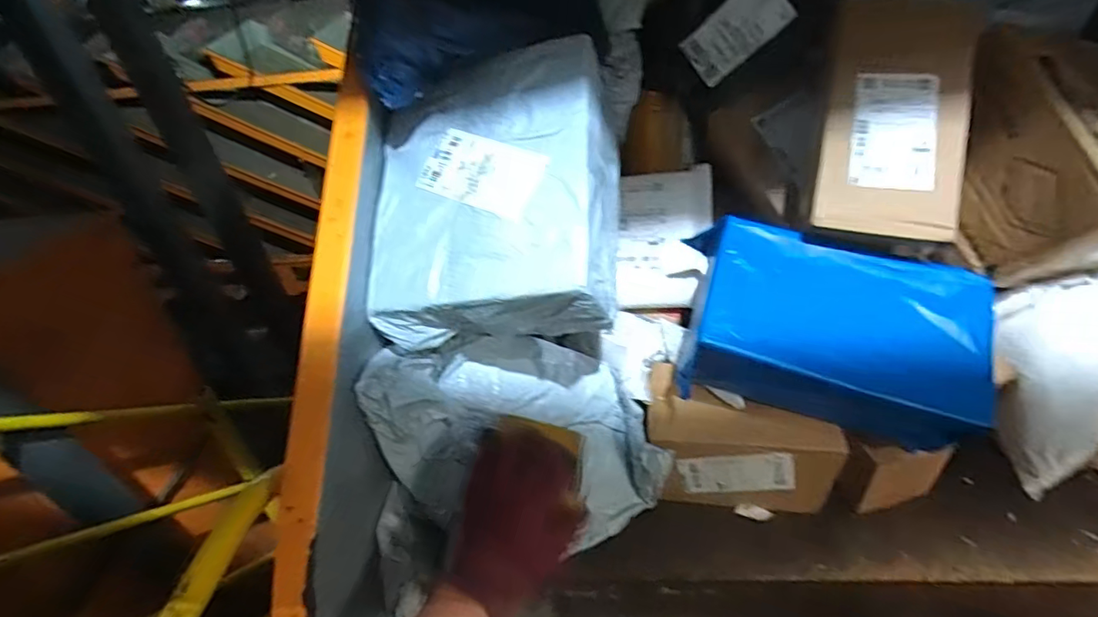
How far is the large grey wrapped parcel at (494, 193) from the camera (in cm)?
58.5
